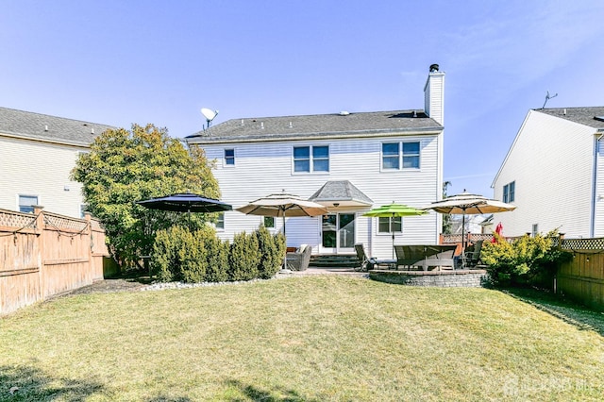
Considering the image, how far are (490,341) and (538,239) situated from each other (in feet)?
18.4

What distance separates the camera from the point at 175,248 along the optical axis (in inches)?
349

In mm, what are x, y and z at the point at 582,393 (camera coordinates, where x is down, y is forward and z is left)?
(2175, 3240, -3164)

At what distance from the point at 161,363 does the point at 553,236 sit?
34.6ft

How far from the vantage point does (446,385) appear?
3379 millimetres

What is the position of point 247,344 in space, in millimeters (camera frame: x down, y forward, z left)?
(2249, 4492, 848)

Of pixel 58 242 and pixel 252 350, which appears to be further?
pixel 58 242

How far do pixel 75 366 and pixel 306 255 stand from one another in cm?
754

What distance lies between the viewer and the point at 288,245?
14.8 m

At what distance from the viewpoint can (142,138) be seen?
1116 cm

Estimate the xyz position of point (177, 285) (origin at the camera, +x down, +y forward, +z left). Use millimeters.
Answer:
(2508, 8539, 3686)

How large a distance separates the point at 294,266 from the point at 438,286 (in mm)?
4764

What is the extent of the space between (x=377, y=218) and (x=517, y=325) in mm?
8917

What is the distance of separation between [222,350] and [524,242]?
8.81m

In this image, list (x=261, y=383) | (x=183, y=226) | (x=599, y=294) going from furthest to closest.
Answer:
(x=183, y=226), (x=599, y=294), (x=261, y=383)

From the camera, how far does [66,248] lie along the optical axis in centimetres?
792

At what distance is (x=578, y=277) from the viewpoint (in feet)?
24.3

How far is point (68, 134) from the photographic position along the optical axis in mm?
16594

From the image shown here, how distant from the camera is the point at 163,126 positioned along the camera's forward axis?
464 inches

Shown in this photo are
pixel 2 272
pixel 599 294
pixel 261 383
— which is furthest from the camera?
pixel 599 294

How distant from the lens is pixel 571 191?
13672mm

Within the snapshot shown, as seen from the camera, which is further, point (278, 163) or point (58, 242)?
point (278, 163)
